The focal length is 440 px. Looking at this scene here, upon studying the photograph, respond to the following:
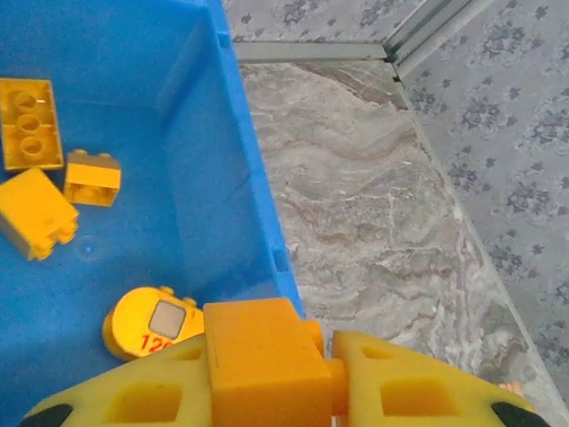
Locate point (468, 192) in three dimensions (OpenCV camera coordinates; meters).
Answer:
(0.239, -0.028, 0.579)

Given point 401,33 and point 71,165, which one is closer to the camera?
point 71,165

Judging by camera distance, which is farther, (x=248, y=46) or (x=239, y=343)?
(x=248, y=46)

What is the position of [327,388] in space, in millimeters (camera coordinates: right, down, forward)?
(7, 28, 72)

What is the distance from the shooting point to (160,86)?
1.046ft

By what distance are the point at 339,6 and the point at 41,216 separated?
368mm

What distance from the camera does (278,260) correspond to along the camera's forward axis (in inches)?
8.79

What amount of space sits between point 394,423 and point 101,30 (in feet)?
0.885

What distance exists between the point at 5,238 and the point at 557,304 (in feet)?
1.834

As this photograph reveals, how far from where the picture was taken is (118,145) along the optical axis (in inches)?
12.50

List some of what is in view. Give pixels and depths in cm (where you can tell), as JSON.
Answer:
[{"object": "bright blue plastic bin", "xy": [245, 180], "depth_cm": 23.7}, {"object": "orange brick", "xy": [264, 373], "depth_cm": 7.2}, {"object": "printed number", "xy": [154, 347]}]

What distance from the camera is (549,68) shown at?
0.472m

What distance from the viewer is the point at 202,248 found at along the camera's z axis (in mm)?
289

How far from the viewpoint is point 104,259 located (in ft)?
0.934

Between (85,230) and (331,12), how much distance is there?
343 mm

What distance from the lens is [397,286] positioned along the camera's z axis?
411 millimetres

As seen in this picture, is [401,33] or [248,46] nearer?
[248,46]

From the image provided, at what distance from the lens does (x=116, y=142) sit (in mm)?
317
